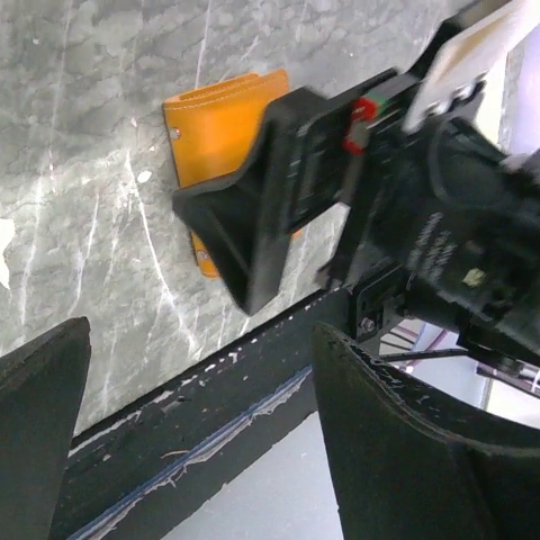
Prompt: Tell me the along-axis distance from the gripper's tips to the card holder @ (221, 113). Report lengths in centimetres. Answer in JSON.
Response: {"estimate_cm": 14.2}

